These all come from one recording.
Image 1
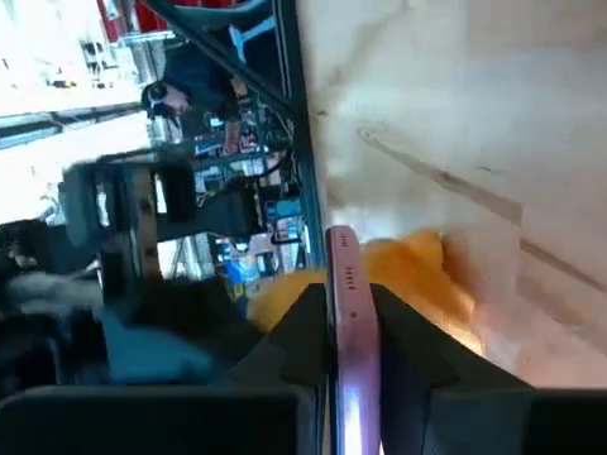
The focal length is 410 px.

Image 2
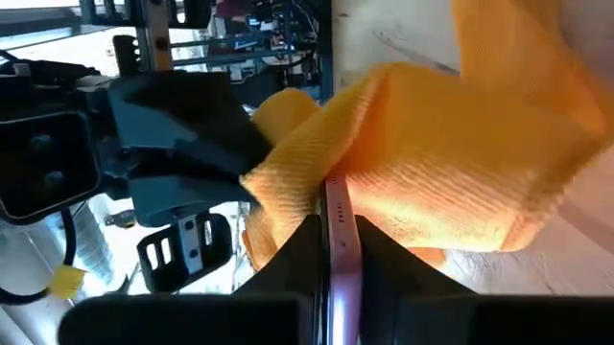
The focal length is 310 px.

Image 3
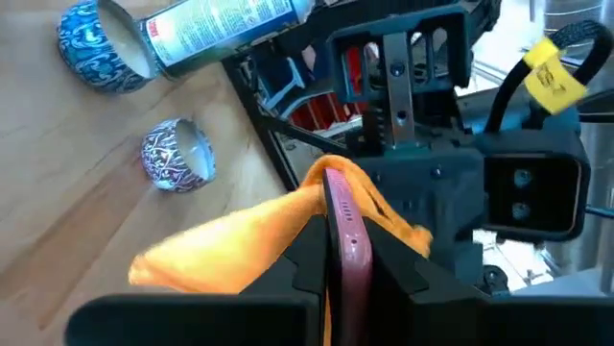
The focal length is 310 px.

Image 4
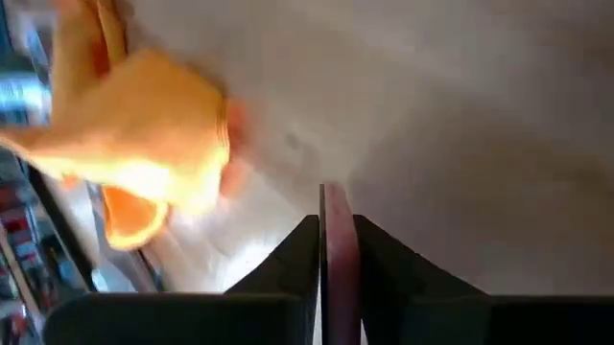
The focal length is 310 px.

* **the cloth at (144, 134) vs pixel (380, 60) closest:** Pixel (380, 60).
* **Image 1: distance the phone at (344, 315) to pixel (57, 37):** 465 cm.
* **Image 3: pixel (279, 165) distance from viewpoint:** 70 cm.
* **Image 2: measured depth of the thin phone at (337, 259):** 8 cm.
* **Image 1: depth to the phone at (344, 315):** 8 cm.
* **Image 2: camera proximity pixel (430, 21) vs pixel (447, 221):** Pixel (447, 221).
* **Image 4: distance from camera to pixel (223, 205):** 22 cm.
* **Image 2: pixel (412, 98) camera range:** 12 cm.
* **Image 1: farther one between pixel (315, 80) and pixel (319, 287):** Pixel (315, 80).
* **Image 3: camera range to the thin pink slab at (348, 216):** 9 cm.
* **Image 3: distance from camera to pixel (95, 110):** 22 cm.
